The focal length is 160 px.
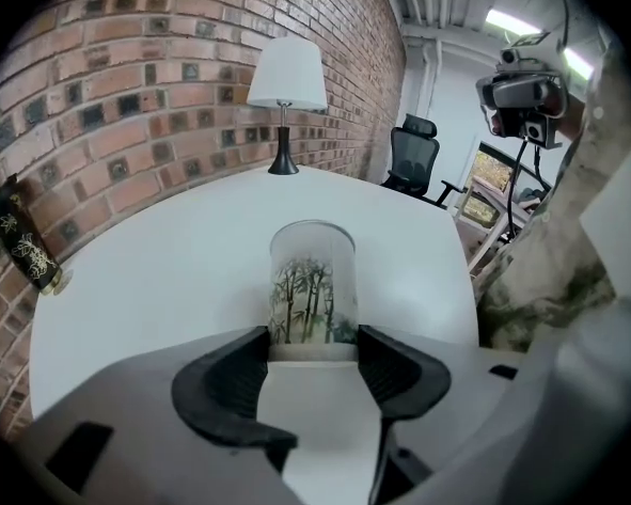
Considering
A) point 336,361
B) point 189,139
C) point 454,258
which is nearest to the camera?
point 336,361

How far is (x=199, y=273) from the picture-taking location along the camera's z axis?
15.7 centimetres

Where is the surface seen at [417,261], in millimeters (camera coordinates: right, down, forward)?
(146, 12, 209)

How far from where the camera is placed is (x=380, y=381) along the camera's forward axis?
6.2cm

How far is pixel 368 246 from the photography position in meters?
0.223

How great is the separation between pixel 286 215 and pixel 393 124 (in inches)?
112.54

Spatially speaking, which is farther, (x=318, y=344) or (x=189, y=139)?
(x=189, y=139)

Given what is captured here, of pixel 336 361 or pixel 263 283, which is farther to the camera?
pixel 263 283

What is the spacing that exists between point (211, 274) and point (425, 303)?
0.238 m

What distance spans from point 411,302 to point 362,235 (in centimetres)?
12.2

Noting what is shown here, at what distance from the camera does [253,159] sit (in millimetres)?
466

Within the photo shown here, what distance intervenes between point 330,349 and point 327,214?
0.241 metres

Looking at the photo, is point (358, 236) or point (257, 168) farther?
point (257, 168)

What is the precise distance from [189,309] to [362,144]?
1.581 metres

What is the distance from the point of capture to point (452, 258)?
0.223m

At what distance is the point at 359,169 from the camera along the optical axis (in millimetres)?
1406

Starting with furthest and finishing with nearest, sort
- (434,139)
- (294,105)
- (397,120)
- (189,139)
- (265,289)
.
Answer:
(397,120) > (434,139) > (294,105) > (189,139) > (265,289)

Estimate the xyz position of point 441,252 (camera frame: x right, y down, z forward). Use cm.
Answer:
(21.1, 0.0, 23.2)

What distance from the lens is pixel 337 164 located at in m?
1.001

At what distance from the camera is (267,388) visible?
9.0 cm

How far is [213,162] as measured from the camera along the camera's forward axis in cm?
35.9

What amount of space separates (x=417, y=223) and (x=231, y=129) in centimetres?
52.7

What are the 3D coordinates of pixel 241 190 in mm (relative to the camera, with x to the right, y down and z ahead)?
(-168, -142, 335)
